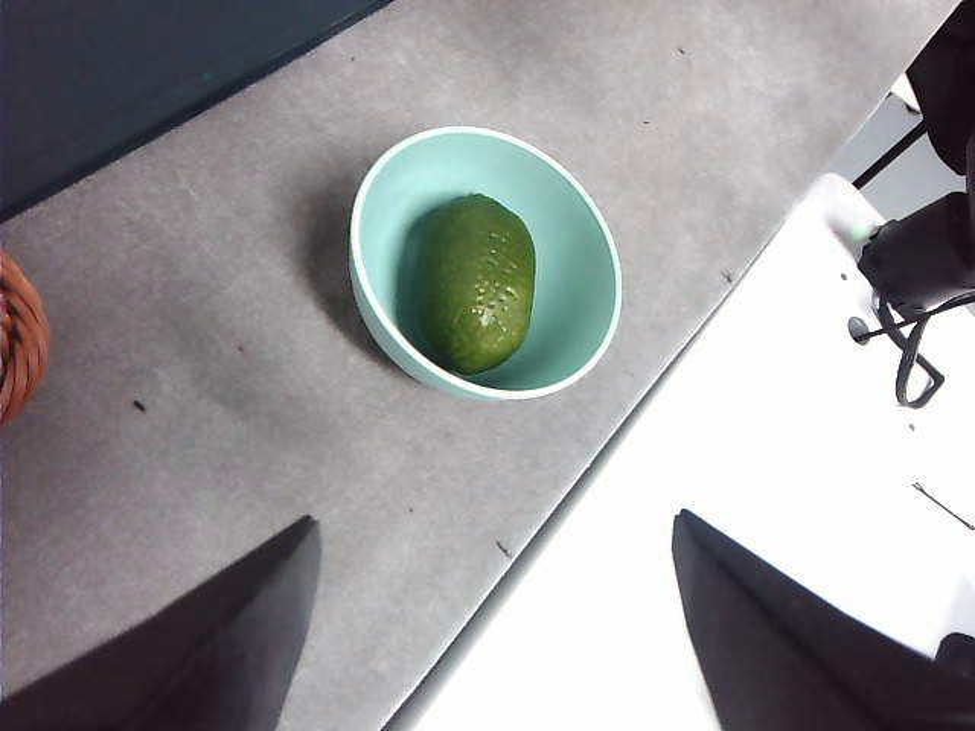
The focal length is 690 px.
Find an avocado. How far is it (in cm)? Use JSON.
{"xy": [476, 284], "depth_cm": 28.2}
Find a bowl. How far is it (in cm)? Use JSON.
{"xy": [573, 290], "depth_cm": 31.9}
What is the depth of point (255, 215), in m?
0.302
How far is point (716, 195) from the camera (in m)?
0.430
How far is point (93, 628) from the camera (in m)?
0.235
